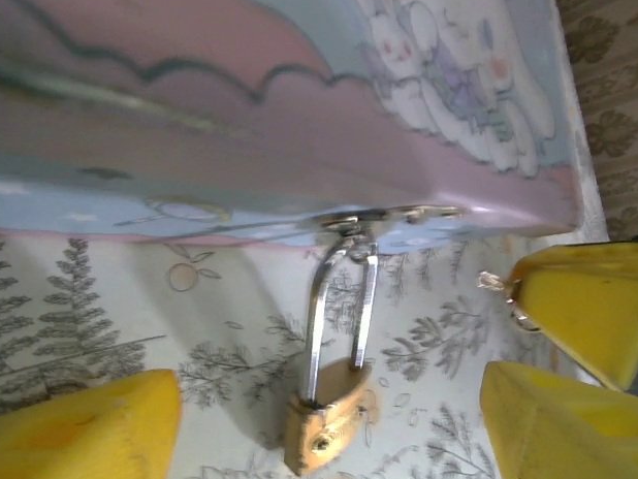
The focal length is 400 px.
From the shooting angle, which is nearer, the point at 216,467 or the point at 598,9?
the point at 216,467

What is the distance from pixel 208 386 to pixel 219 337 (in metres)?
0.014

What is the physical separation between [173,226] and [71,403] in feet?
0.128

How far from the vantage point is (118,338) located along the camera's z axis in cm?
9.7

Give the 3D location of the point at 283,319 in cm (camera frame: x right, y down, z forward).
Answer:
(-1.2, 2.6, 13.3)

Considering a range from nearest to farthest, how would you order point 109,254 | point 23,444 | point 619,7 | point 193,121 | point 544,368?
point 193,121, point 23,444, point 109,254, point 544,368, point 619,7

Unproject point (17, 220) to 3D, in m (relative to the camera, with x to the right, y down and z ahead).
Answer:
(-0.057, -0.004, 0.075)

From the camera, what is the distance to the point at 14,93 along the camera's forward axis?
0.029 meters

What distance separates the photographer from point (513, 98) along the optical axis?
0.340ft

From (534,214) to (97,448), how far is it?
10.5cm

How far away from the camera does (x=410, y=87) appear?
66 millimetres

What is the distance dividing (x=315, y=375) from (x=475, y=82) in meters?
0.081

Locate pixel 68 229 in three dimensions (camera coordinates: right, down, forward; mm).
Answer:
(-54, -2, 86)

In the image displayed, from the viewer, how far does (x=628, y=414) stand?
6.8cm

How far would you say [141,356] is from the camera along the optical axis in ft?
0.328

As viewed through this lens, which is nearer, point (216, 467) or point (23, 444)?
point (23, 444)

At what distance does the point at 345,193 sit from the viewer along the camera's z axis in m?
0.062

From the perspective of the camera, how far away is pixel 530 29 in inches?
4.96

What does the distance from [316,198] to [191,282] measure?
6.2 centimetres

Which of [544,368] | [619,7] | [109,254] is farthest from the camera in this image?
[619,7]

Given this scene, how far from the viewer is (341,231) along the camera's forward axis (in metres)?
0.096

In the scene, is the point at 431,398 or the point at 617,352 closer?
the point at 617,352

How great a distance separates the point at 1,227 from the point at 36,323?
0.070 feet
